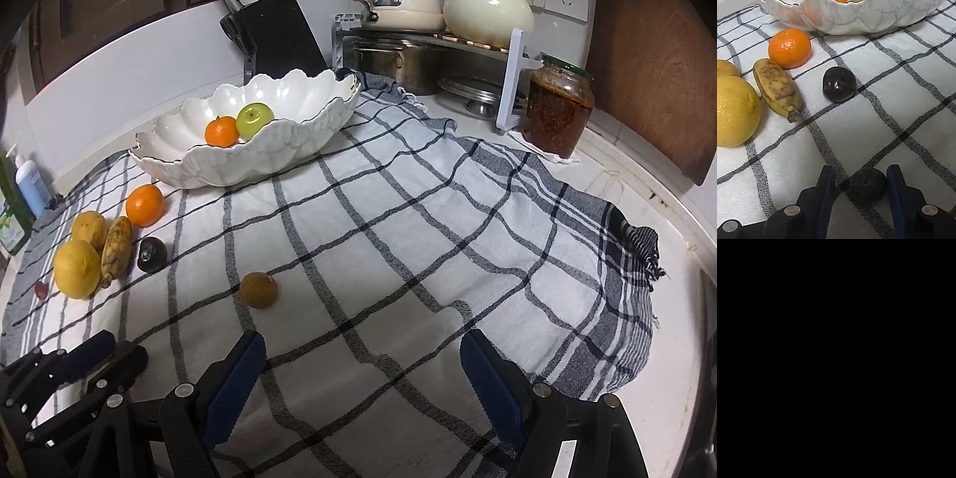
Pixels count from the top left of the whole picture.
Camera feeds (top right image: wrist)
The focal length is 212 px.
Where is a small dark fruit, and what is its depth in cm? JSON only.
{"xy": [867, 184], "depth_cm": 11.7}
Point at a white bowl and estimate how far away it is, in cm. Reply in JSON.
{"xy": [862, 19], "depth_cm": 20.0}
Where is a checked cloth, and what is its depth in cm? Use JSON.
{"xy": [931, 124], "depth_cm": 15.6}
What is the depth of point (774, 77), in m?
0.17
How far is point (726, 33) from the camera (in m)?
0.32
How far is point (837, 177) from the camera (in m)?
0.13
